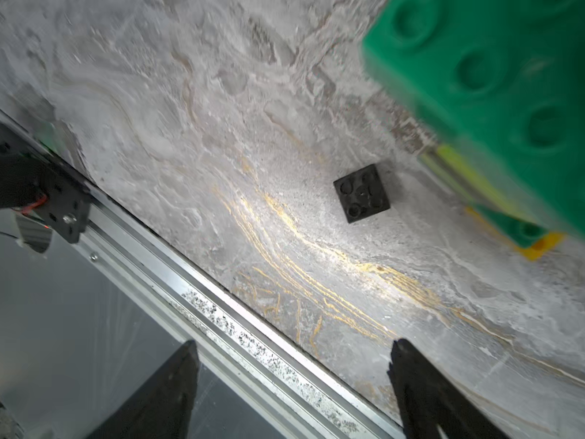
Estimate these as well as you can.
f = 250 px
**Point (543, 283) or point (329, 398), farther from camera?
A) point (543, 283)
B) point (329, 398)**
B) point (329, 398)

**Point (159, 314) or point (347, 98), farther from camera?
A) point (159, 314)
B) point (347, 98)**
A) point (159, 314)

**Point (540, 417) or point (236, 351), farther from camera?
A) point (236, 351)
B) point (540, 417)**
A) point (236, 351)

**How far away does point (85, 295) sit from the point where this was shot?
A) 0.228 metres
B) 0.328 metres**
B) 0.328 metres

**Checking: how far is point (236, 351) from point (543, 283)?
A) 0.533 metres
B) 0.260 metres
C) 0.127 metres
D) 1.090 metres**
B) 0.260 metres

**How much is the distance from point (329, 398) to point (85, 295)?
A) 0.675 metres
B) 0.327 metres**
B) 0.327 metres

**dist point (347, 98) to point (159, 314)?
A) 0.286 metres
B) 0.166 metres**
A) 0.286 metres

